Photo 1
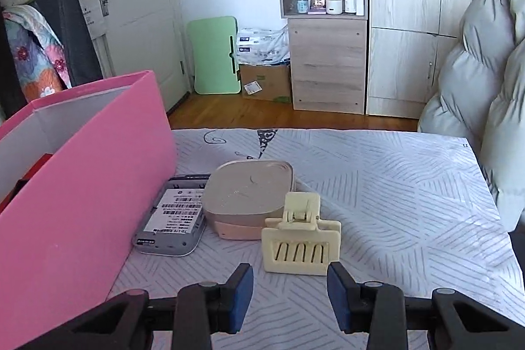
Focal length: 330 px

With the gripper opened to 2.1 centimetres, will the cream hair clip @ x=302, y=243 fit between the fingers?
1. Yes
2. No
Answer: 2
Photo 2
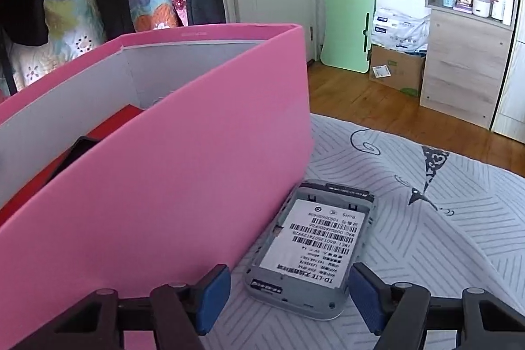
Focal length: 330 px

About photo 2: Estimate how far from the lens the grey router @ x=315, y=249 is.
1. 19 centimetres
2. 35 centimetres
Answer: 1
